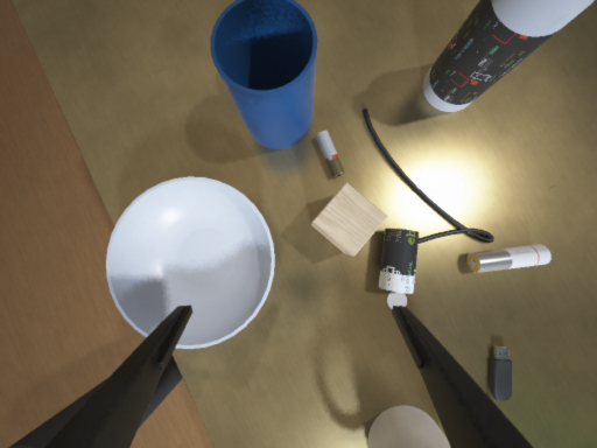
Need depth of the battery at (399, 260) from the camera.
Answer: 23.8 cm
The coin at (397, 299) is how far from the camera?
Answer: 26.5 cm
distance camera the mug at (265, 62)
Answer: 24.5 cm
What's the camera's distance to the spot at pixel (486, 144)?
Answer: 27.5 cm
The block at (349, 219) is how far from the camera?
Answer: 21.5 cm
farther from camera: the spot at pixel (15, 51) than the bowl at (191, 259)? (yes/no)
Answer: yes
How far from the battery at (399, 260) is the spot at pixel (515, 237)?
Answer: 14.3 cm
From the camera, how far is the spot at pixel (243, 58)?
Answer: 22.6 cm
